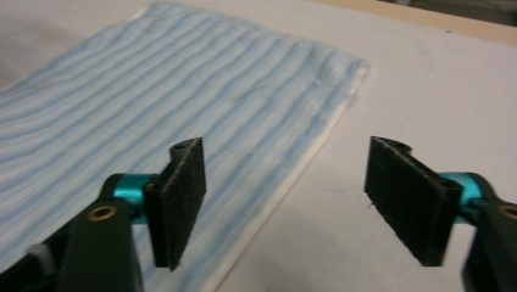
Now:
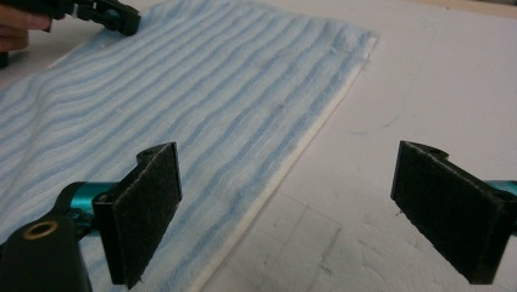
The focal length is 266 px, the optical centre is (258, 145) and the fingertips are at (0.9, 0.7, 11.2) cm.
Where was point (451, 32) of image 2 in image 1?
[450, 62]
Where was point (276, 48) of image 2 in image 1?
[254, 76]
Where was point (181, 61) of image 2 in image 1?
[148, 88]
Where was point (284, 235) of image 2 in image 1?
out of view
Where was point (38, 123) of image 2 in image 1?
out of view
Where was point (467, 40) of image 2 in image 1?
[467, 73]
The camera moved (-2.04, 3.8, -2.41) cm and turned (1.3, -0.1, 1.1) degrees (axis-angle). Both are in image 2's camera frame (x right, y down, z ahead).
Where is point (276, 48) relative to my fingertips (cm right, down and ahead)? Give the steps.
Match in image 1: (254, 76)
Lens distortion: small
Without the rotation = (254, 76) rotated by (-1.3, 0.1, -1.1) degrees = (253, 82)
Shift in y = 82 − 48 = 34 px
Pixels from centre = 82 − 145 = -63 px
Depth = (focal length × move down − pixels from centre × move ahead) ÷ shift = (266 × 3.8 − (-63) × (-2.41)) ÷ 34 = (1010.8 − 151.83) ÷ 34 = 858.97 ÷ 34 = 25.3 cm
Right of the camera = (x − centre x) × depth ÷ focal length = (276 − 258) × 25.3 ÷ 266 = 1.7 cm
Down from the camera = (y − centre y) × depth ÷ focal length = (48 − 145) × 25.3 ÷ 266 = -9.2 cm
Offset = (right, down, depth) − fingertips = (1.7, -9.2, 25.3) − (0.9, 0.7, 11.2) = (0.8, -9.9, 14.1) cm
Between the fingers? no
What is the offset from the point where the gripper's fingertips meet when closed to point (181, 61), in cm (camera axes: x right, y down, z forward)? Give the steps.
Match in image 1: (148, 88)
Lens distortion: small
Without the rotation = (148, 88) rotated by (-1.3, 0.1, -1.1) degrees = (148, 96)
Shift in y = 96 − 61 = 35 px
Pixels from centre = 96 − 145 = -49 px
Depth = (focal length × move down − pixels from centre × move ahead) ÷ shift = (266 × 3.8 − (-49) × (-2.41)) ÷ 35 = (1010.8 − 118.09) ÷ 35 = 892.71 ÷ 35 = 25.5 cm
Right of the camera = (x − centre x) × depth ÷ focal length = (181 − 258) × 25.5 ÷ 266 = -7.4 cm
Down from the camera = (y − centre y) × depth ÷ focal length = (61 − 145) × 25.5 ÷ 266 = -8.1 cm
Offset = (right, down, depth) − fingertips = (-7.4, -8.1, 25.5) − (0.9, 0.7, 11.2) = (-8.3, -8.8, 14.3) cm
Between the fingers? no
